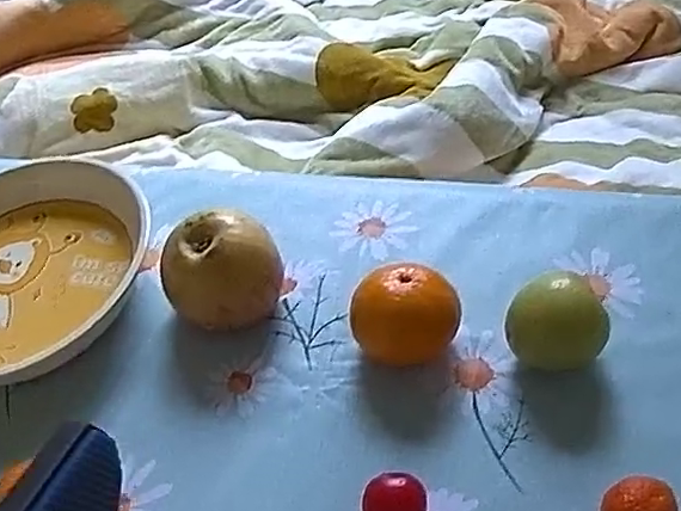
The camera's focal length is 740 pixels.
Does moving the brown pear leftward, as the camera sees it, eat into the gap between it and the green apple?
no

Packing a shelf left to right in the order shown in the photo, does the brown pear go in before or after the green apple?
before

